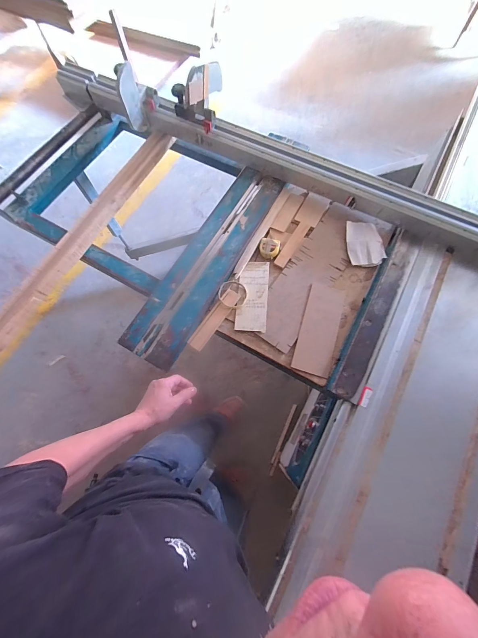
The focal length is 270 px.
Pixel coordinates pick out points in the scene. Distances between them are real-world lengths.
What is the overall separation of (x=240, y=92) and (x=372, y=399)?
2281 millimetres

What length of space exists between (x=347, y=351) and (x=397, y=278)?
24.8cm

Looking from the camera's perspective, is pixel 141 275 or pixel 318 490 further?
pixel 141 275

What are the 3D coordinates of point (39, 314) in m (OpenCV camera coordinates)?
(-1.058, -0.025, 1.419)

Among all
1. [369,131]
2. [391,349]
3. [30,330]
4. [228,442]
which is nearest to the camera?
[391,349]

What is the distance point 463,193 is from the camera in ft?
2.863

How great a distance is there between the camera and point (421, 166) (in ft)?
4.513

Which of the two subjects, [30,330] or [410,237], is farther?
[30,330]

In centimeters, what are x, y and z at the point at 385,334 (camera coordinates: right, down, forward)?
(36.0, 3.8, 65.8)

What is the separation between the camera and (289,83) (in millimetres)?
2042

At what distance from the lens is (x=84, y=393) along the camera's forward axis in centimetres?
138.5

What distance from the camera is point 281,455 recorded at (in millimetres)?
1257

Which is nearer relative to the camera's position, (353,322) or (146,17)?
(353,322)

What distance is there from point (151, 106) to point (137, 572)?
110.2 centimetres

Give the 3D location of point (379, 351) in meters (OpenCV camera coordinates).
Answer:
(0.340, 0.078, 0.648)

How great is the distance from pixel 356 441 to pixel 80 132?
1.294m

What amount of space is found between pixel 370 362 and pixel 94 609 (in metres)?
0.636

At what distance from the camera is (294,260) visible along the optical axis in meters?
0.760

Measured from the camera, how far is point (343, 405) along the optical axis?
0.619 metres

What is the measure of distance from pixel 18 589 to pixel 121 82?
104.0 centimetres

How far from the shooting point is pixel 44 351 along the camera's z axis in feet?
4.619

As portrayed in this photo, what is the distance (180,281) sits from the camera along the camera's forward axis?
2.361 ft

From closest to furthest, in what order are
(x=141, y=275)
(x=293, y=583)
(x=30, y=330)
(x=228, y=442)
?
1. (x=293, y=583)
2. (x=141, y=275)
3. (x=228, y=442)
4. (x=30, y=330)
